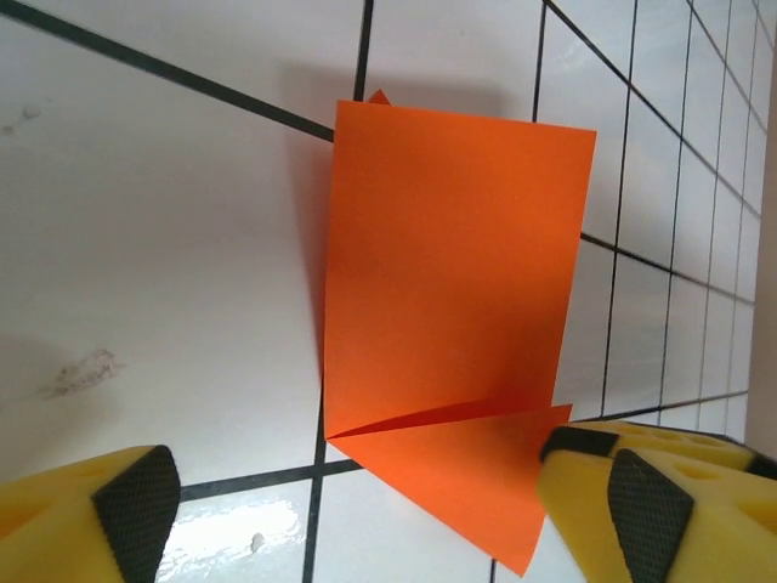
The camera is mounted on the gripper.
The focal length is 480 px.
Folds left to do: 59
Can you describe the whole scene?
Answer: A folded piece of orange paper lies on a white tiled surface with dark grout lines. Yellow gripper fingers with dark pads show at the lower left and lower right. There are a few smudges on the tiles and a bright reflection near the bottom.
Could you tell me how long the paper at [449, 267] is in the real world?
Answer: 13.0 cm
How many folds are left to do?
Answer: There are 59 folds left to do.
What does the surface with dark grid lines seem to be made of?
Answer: Glossy white tiles
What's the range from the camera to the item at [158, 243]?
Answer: 11.1 cm
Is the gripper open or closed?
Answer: Open
